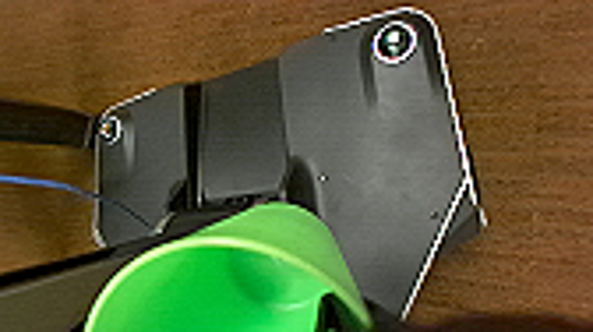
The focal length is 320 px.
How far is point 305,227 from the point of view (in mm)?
146

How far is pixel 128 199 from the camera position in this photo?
605mm

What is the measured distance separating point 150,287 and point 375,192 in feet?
1.099

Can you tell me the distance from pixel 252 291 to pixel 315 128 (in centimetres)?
31.5

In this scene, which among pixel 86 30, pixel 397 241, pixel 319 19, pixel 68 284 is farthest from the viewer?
pixel 86 30

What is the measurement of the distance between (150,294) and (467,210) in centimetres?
36.3

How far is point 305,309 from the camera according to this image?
6.25 inches

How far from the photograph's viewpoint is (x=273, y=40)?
1.951 ft

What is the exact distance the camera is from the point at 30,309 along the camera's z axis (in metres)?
0.188

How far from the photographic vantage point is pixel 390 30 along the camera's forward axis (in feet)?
1.390

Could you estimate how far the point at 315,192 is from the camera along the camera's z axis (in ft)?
1.456

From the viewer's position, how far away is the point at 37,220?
3.018 ft

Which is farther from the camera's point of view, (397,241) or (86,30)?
(86,30)

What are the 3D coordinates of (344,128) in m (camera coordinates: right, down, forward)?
(0.067, -0.051, 0.440)

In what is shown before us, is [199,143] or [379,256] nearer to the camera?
[379,256]

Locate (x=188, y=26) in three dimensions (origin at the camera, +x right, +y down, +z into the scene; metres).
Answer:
(-0.236, -0.308, 0.703)

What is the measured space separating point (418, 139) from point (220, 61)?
0.425m
